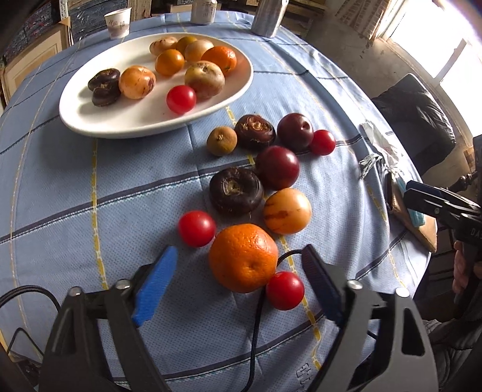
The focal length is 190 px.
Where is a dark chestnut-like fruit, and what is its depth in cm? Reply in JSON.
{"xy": [235, 188], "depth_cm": 14.3}
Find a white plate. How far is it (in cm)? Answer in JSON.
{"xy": [128, 117], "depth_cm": 15.8}
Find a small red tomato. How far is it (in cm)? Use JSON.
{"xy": [285, 289], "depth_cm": 11.8}
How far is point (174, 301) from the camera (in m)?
0.120
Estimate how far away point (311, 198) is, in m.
0.178
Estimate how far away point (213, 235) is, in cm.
13.2
